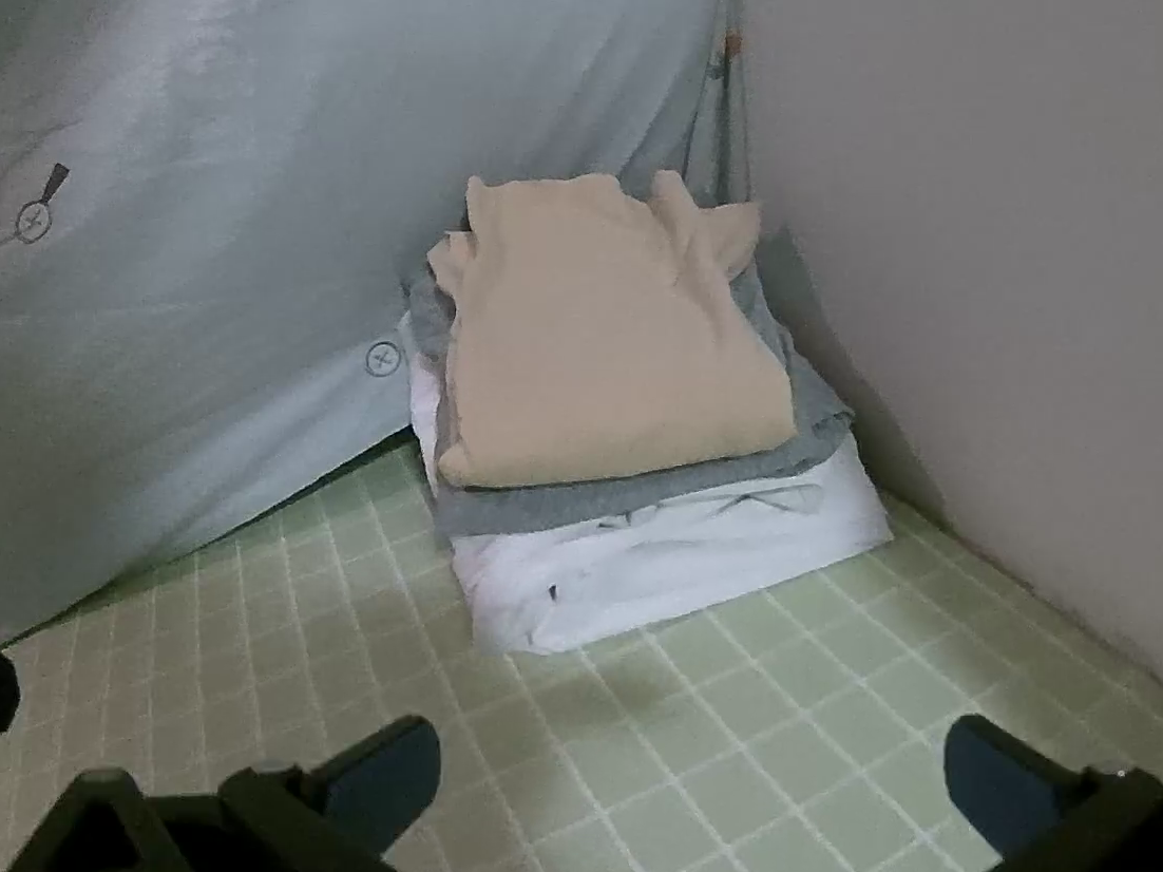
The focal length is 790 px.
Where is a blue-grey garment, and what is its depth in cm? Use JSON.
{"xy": [819, 412], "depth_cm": 43.4}
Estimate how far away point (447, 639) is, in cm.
43.7
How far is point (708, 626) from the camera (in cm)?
43.4
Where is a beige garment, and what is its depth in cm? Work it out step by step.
Location: (603, 349)
Endpoints: (451, 334), (746, 321)
Span in pixels = √((746 − 451)² + (334 − 321)²) = 295 px
True span ≈ 16.7 cm
Distance from the camera = focal length × true span / span in pixels = 790 × 16.7 / 295 = 44.7 cm
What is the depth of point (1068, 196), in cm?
33.1
